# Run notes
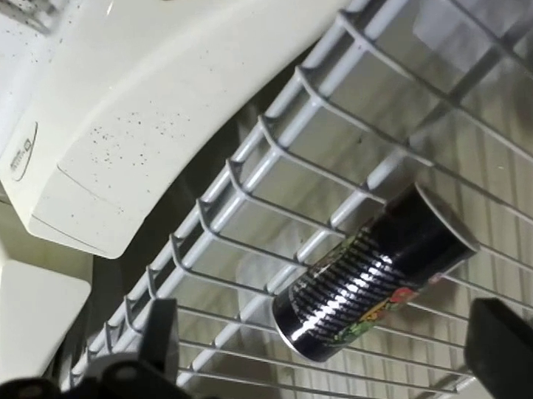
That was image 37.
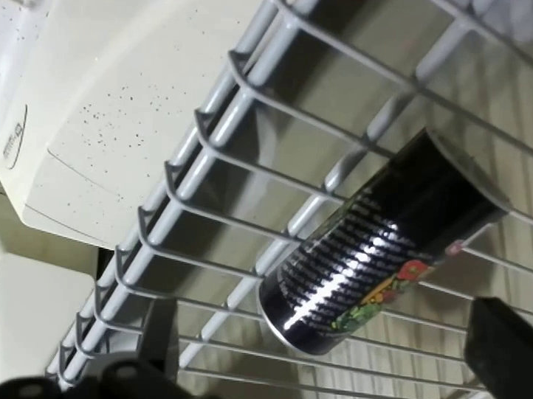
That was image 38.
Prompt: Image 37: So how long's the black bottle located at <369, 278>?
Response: Best guess, 94 millimeters.

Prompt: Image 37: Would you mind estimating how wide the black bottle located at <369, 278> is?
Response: Close to 37 millimeters.

